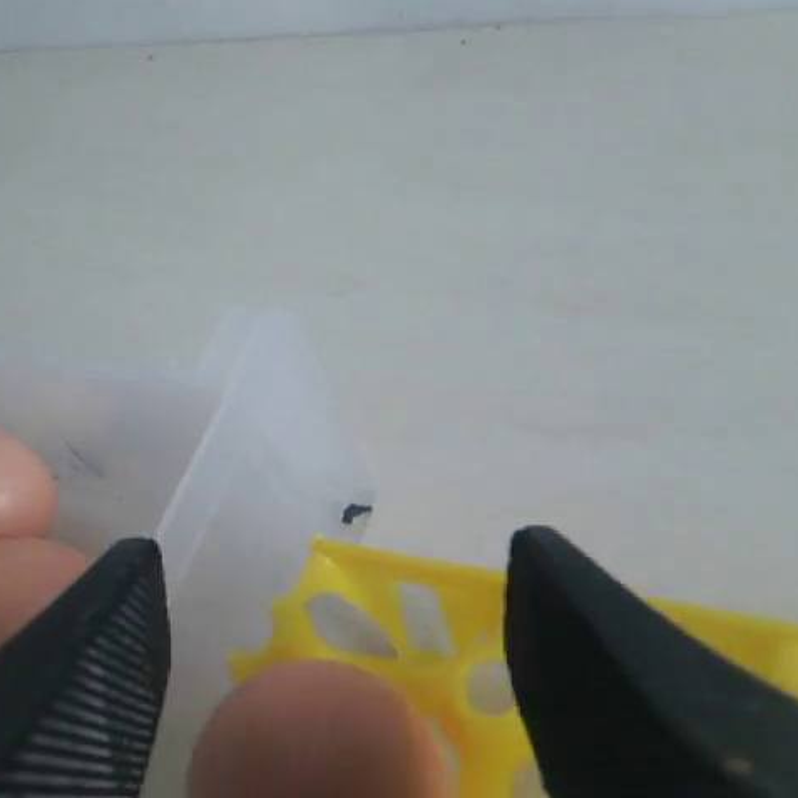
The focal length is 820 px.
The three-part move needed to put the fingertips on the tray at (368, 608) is 0.9 cm to the right, 4.6 cm down and 5.8 cm forward.
